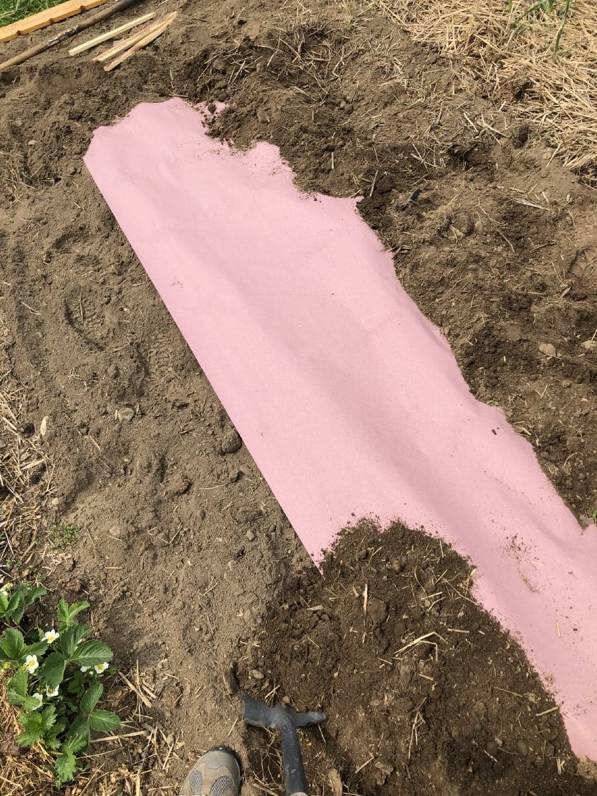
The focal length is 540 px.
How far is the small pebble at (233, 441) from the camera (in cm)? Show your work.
Edges: (232, 429), (232, 453)
True size ≈ 10.7 cm
Size in pixels = 453 - 429 = 24 px
Distance from the camera = focal length · true size / size in pixels = 540 · 10.7 / 24 = 240.8 cm
